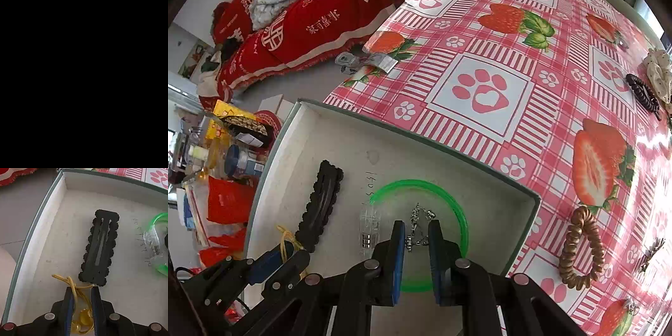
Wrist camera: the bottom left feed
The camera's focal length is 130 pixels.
> Give your best guess for how wide the black hair clip at pixel (100, 248) is. Use inches.
1.1 in
> Depth to the black hair clip at pixel (100, 248), please. Use inches.
5.3 in
